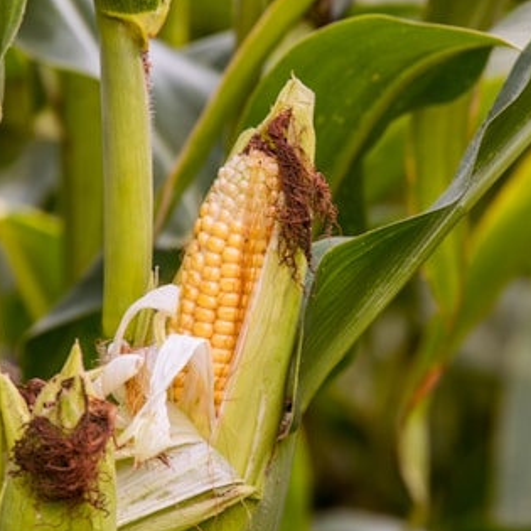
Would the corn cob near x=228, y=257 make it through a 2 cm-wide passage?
no
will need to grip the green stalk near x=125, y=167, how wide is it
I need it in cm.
2.1
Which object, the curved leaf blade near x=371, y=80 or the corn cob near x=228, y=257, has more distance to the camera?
curved leaf blade
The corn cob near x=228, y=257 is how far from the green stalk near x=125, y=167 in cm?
6.6
